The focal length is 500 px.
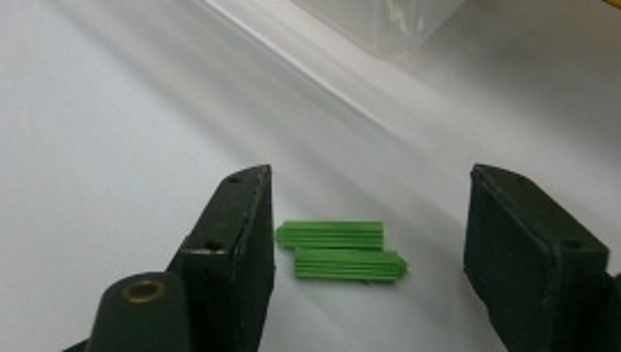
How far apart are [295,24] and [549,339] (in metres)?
0.11

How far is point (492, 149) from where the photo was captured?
0.408ft

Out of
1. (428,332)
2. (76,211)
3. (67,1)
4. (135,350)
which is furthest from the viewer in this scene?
(67,1)

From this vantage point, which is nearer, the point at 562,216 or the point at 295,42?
the point at 562,216

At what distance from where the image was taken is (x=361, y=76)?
0.14m

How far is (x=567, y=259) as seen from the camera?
6.5 centimetres

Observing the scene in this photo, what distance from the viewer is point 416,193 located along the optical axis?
4.77 inches

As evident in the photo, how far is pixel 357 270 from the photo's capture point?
0.364 ft

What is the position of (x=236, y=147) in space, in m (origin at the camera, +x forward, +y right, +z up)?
(0.132, -0.019, 0.008)

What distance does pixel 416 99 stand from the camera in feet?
0.44

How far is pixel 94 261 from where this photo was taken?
122mm

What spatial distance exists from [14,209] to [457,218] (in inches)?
4.41

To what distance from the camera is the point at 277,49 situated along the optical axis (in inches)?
5.72

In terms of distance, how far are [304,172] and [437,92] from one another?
0.04m

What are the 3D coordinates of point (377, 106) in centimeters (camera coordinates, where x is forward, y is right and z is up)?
(13.3, 1.8, 1.9)

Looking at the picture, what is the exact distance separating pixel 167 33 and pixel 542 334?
0.13 metres

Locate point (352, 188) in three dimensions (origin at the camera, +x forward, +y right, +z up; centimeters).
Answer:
(12.3, 1.1, -0.3)

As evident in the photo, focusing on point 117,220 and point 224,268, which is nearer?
point 224,268

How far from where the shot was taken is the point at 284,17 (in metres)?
0.15

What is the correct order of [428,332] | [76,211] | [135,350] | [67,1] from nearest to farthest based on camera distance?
[135,350], [428,332], [76,211], [67,1]

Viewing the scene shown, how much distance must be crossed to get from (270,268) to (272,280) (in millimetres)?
15
